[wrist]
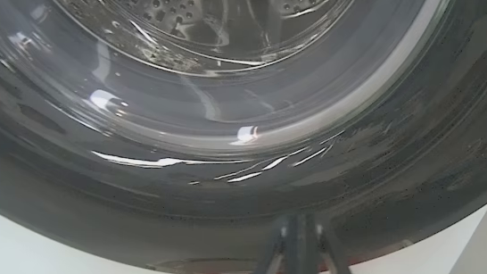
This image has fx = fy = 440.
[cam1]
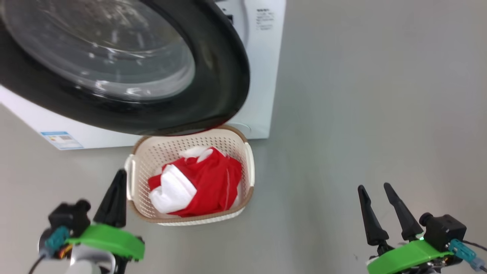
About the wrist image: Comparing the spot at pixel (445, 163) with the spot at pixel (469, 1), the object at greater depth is the spot at pixel (445, 163).
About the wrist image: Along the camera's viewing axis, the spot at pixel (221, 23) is 33.5 cm out.
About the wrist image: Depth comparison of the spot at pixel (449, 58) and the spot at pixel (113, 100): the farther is the spot at pixel (113, 100).
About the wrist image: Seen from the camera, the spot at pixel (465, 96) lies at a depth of 27.1 cm.
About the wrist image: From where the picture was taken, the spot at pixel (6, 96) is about 30.2 cm away.
